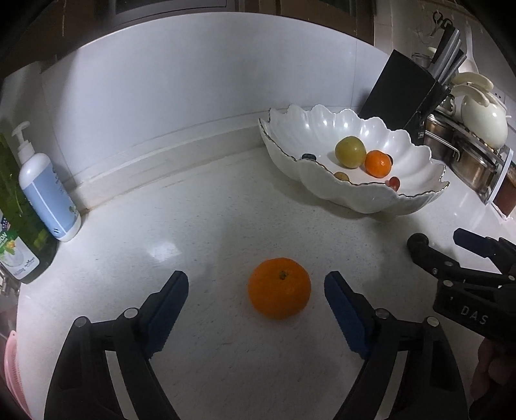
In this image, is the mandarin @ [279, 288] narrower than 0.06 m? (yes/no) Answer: Yes.
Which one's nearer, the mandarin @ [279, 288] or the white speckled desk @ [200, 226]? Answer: The mandarin, by the look of it.
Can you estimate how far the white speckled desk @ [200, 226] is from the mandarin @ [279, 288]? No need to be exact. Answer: It's about 0.12 m.
